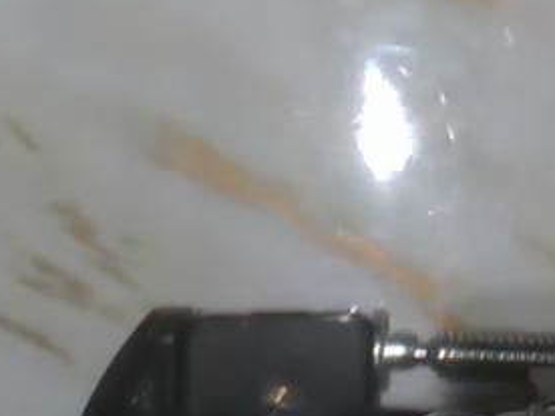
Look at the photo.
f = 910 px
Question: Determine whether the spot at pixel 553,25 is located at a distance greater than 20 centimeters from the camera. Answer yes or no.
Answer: Yes

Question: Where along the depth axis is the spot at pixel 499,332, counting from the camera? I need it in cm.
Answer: 27.3 centimeters

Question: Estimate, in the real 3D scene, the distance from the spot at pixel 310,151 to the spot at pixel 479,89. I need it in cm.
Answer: 5.9 centimeters

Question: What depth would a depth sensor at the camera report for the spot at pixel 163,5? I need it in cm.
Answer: 30.5 centimeters

